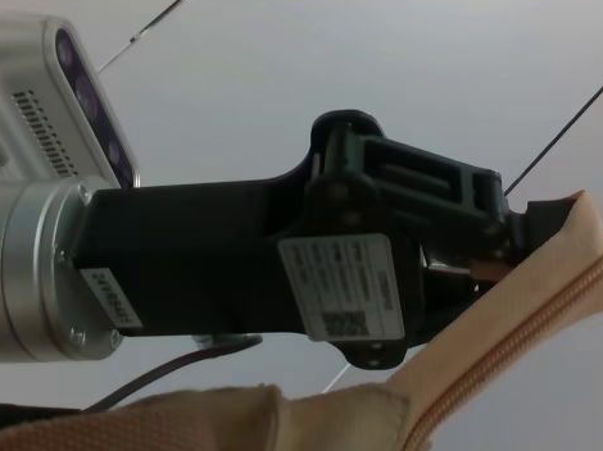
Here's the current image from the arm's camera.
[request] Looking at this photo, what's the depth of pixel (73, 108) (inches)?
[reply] 15.6
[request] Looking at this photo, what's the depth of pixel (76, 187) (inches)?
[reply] 12.8
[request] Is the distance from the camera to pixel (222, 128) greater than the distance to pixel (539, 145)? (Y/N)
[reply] N
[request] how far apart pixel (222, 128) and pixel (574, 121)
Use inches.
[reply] 16.0
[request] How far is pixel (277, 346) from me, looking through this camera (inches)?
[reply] 31.6
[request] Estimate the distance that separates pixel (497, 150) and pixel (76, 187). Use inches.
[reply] 24.9
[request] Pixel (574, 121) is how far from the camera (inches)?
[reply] 34.6
